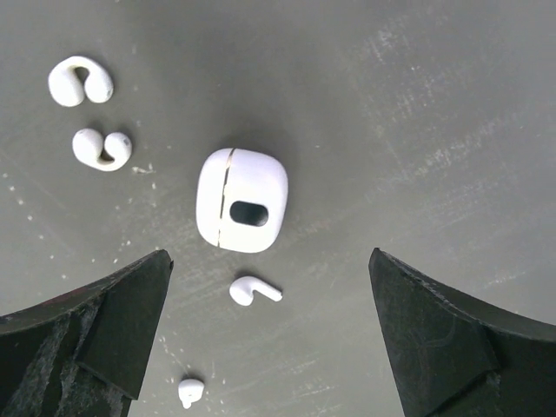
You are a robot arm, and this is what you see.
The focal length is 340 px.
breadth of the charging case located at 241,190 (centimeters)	4
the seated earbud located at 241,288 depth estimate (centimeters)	20
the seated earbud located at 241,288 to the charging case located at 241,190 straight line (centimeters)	7
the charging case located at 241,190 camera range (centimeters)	16
